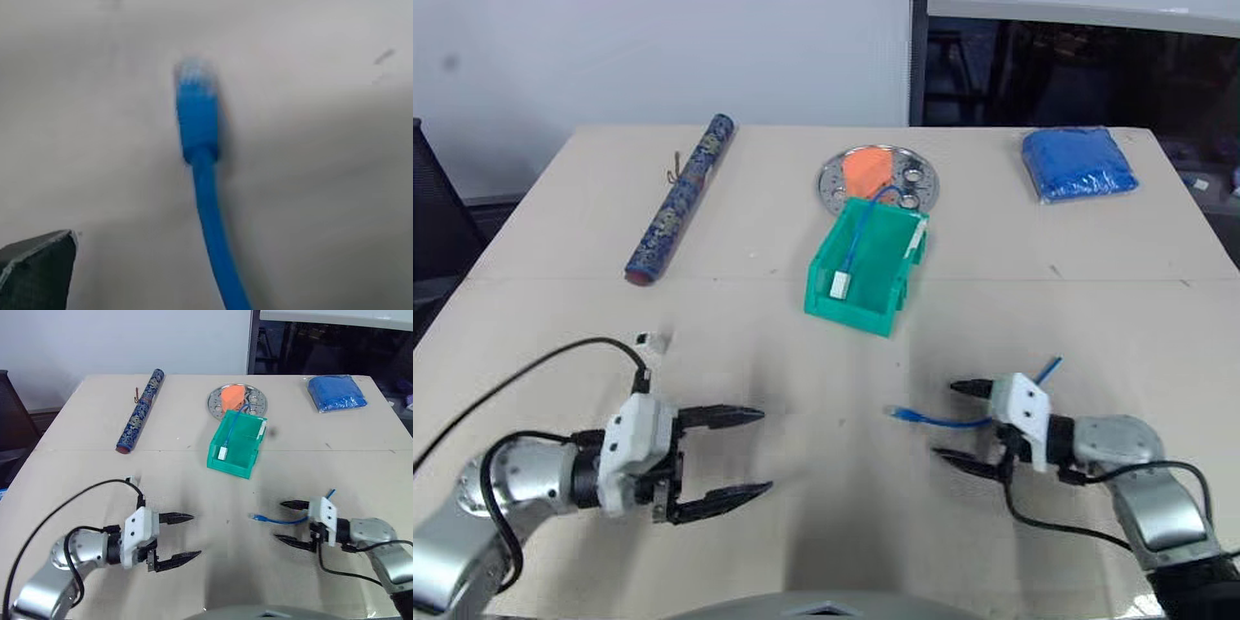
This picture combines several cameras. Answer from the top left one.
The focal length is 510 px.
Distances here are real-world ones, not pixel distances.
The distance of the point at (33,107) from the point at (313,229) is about 8.0 centimetres.
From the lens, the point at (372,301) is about 9.7 centimetres away.
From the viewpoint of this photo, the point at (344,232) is 10.8 centimetres away.
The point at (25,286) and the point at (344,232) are 6.5 centimetres apart.
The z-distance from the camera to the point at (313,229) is 10.9 centimetres.
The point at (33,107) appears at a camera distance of 13.6 centimetres.
